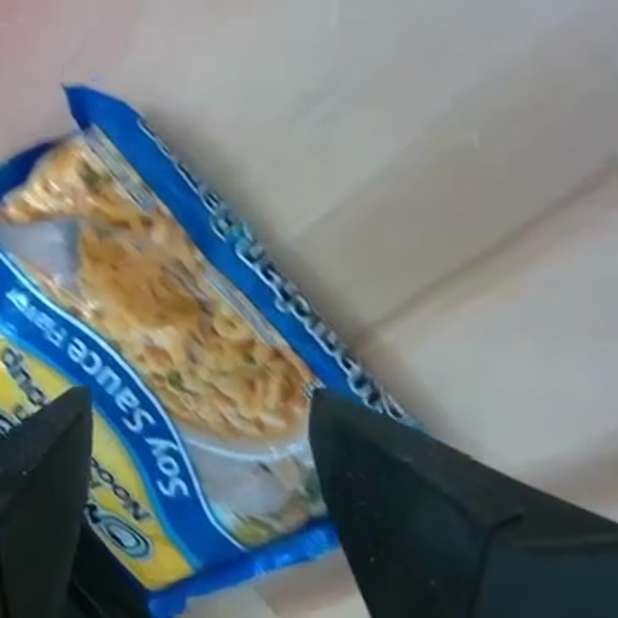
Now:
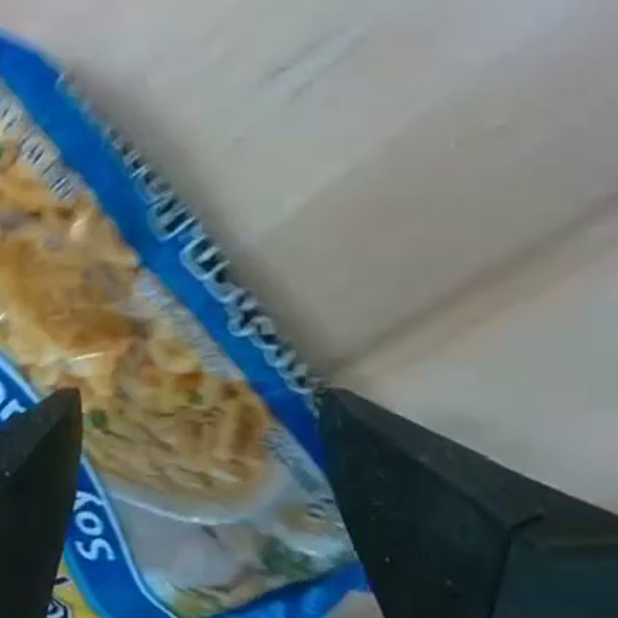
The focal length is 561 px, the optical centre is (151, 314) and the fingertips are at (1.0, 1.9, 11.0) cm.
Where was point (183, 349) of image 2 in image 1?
[240, 322]
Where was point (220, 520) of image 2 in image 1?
[271, 457]
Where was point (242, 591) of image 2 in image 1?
[291, 518]
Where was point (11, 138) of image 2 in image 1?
[104, 168]
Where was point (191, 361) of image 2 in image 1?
[246, 331]
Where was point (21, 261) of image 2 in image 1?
[113, 260]
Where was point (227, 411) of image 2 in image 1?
[274, 369]
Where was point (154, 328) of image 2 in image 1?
[217, 307]
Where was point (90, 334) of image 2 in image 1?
[167, 314]
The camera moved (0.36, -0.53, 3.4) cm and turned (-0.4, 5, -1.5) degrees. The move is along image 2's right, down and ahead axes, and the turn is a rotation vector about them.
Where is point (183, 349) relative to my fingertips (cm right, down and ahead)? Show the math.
In image 1: (240, 322)
Lens distortion: small
Corrected for the turn = (240, 322) rotated by (0.4, -5, 1.5) degrees = (190, 320)
Parallax in y = 320 - 349 = -29 px
Pixels from centre = 320 - 314 = 6 px
Depth = (focal length * move down - pixels from centre * move ahead) / parallax = (561 * (-0.53) - 6 * 3.4) / (-29) = (-297.33 - 20.4) / (-29) = -317.73 / (-29) = 11.0 cm
Right of the camera = (x - centre x) * depth / focal length = (183 - 151) * 11.0 / 561 = 0.6 cm
Down from the camera = (y - centre y) * depth / focal length = (349 - 314) * 11.0 / 561 = 0.7 cm
Offset = (right, down, depth) - fingertips = (0.6, 0.7, 11.0) - (1.0, 1.9, 11.0) = (-0.4, -1.2, 0.0) cm
Between the fingers? maybe
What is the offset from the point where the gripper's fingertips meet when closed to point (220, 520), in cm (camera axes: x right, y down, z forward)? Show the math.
In image 1: (271, 457)
Lens distortion: small
Corrected for the turn = (271, 457) rotated by (0.4, -5, 1.5) degrees = (217, 453)
Parallax in y = 453 - 520 = -67 px
Pixels from centre = 453 - 314 = 139 px
Depth = (focal length * move down - pixels from centre * move ahead) / parallax = (561 * (-0.53) - 139 * 3.4) / (-67) = (-297.33 - 472.6) / (-67) = -769.93 / (-67) = 11.5 cm
Right of the camera = (x - centre x) * depth / focal length = (220 - 151) * 11.5 / 561 = 1.4 cm
Down from the camera = (y - centre y) * depth / focal length = (520 - 314) * 11.5 / 561 = 4.2 cm
Offset = (right, down, depth) - fingertips = (1.4, 4.2, 11.5) - (1.0, 1.9, 11.0) = (0.4, 2.3, 0.5) cm
Between the fingers? no
